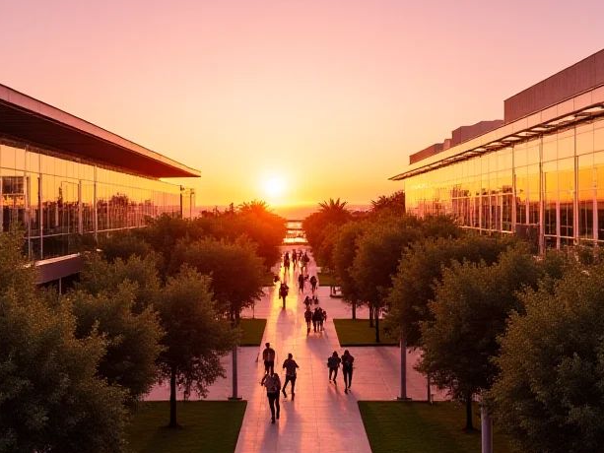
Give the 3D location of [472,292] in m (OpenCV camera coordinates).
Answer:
(3.83, 1.49, 16.07)

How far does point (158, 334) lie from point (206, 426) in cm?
750

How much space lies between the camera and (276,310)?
52.1 m

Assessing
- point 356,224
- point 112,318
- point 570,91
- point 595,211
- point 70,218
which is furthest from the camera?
point 356,224

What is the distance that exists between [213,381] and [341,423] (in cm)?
424

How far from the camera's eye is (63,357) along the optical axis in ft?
35.4

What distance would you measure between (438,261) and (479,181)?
26.2 metres

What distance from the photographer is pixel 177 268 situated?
3282 cm

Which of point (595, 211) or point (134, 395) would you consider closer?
point (134, 395)

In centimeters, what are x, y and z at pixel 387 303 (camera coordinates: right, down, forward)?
(368, 332, 3071)

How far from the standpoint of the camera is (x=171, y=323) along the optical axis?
20449 mm

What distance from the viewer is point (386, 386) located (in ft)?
90.8

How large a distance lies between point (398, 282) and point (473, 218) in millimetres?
27530

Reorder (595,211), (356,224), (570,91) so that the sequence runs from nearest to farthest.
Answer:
1. (595,211)
2. (570,91)
3. (356,224)

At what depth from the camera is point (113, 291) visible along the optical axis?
59.4 feet

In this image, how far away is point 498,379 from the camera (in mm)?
14361

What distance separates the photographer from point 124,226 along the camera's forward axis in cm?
5652

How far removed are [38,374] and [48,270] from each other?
26525 millimetres

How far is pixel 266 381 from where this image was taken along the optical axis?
2263 centimetres

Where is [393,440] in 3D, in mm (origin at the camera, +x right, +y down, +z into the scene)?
(2599, 6081, 20321)

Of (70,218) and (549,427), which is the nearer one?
(549,427)

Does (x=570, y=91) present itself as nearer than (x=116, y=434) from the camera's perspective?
No

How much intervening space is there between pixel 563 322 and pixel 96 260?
15.0m
